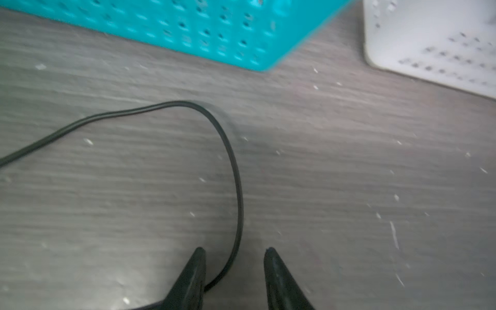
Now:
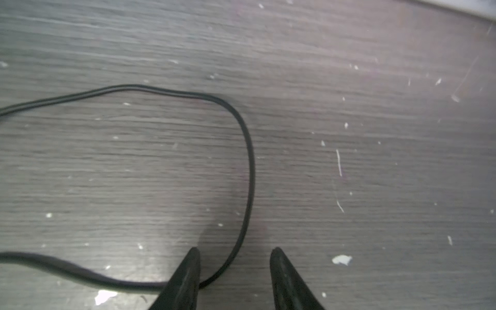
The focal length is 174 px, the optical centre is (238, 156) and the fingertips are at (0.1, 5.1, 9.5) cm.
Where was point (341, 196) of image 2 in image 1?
[400, 269]
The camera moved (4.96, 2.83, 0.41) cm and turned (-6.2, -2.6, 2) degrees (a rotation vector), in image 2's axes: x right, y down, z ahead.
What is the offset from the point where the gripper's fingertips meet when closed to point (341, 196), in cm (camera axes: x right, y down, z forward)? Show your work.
Same point in image 1: (400, 269)
Lens distortion: small
Without the rotation = (400, 269) rotated by (6.2, 2.6, -2) degrees = (408, 242)
Parallax in x = 408 - 341 = 67 px
Pixels from centre = 408 - 238 = 170 px
Depth = (focal length × move right - pixels from centre × move ahead) / parallax = (174 × 4.96 - 170 × 0.41) / 67 = (863.04 - 69.7) / 67 = 793.34 / 67 = 11.8 cm
Right of the camera = (x - centre x) × depth / focal length = (341 - 238) × 11.8 / 174 = 7.0 cm
Down from the camera = (y - centre y) × depth / focal length = (196 - 156) × 11.8 / 174 = 2.7 cm
Offset = (right, down, depth) - fingertips = (7.0, 2.7, 11.8) - (0.1, 5.1, 9.5) = (6.9, -2.4, 2.3) cm
Is that point where the fingertips would close? no
